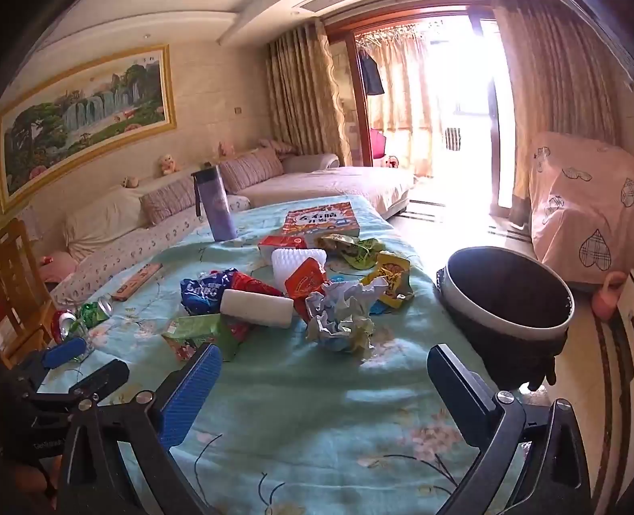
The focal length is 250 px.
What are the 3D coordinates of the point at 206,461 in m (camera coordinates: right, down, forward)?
(-0.097, 0.172, 0.141)

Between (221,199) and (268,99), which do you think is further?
(268,99)

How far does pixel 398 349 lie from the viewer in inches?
8.94

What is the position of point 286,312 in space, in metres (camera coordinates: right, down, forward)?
(-0.033, 0.058, 0.259)

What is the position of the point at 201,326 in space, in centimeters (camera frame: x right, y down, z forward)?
(-12.9, 7.4, 24.5)

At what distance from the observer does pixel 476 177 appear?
2.59 meters

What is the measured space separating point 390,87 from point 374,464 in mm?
4043

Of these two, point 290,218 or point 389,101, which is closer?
point 290,218

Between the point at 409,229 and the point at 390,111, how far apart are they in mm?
2478

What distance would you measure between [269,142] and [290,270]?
2.72 m

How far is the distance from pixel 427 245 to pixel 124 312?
1600 millimetres

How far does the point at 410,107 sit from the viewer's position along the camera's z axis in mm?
2912

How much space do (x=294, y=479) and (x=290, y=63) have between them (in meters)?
3.20

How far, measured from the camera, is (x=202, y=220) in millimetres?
1608

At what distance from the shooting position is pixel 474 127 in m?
2.48

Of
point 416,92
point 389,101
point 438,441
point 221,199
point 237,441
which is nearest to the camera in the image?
point 438,441

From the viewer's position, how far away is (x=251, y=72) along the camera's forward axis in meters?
2.39

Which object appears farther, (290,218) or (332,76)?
(332,76)

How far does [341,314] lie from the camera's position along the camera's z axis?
22.1 cm

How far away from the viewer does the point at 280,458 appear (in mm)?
146

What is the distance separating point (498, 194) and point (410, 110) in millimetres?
1975

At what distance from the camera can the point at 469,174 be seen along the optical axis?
2.68m

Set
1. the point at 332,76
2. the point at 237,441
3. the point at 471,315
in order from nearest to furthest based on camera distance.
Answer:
the point at 237,441 < the point at 471,315 < the point at 332,76
